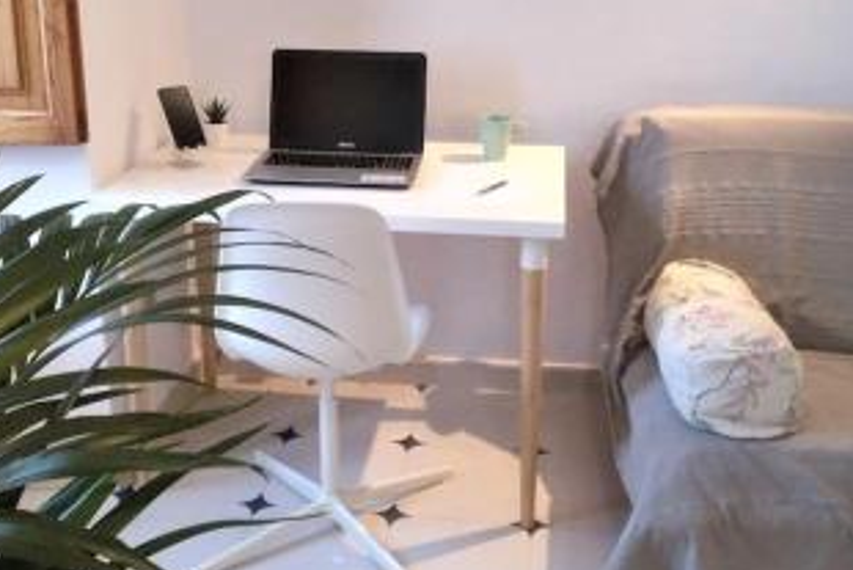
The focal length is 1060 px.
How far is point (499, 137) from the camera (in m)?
2.64
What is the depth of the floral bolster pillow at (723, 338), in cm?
197.0
